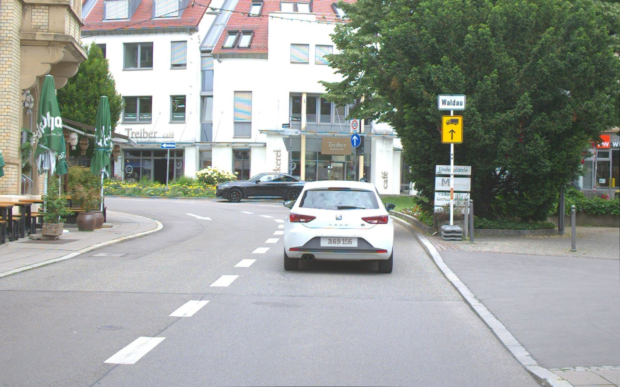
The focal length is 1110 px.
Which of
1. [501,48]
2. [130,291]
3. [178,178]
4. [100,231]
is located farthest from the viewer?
[178,178]

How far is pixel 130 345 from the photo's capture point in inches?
395

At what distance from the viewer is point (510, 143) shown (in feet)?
80.6

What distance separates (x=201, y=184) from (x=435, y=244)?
3462cm

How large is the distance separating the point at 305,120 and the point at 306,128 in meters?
0.44

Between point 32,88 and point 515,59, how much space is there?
11278 millimetres

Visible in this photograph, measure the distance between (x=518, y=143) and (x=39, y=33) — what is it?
11464mm

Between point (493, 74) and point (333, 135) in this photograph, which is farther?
point (333, 135)

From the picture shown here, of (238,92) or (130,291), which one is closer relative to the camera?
(130,291)

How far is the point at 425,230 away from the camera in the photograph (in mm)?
27869

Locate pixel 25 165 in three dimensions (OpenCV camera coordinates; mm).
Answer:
(-6583, -553, 25772)

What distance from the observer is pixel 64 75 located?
29.1 m

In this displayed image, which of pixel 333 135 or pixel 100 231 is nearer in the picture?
pixel 100 231

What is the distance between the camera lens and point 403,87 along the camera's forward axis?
27.7 m

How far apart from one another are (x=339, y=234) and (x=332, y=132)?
46.8 metres

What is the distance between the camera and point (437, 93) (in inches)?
1034

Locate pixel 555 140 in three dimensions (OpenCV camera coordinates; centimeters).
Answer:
(585, -116, 2610)

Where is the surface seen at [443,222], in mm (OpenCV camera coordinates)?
(3178, 771, 25885)

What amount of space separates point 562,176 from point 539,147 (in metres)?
1.85

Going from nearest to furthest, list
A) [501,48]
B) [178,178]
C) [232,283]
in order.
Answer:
[232,283] < [501,48] < [178,178]

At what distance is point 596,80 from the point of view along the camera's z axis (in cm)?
2489

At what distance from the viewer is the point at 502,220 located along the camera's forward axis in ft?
89.5

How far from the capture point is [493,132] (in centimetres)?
2461
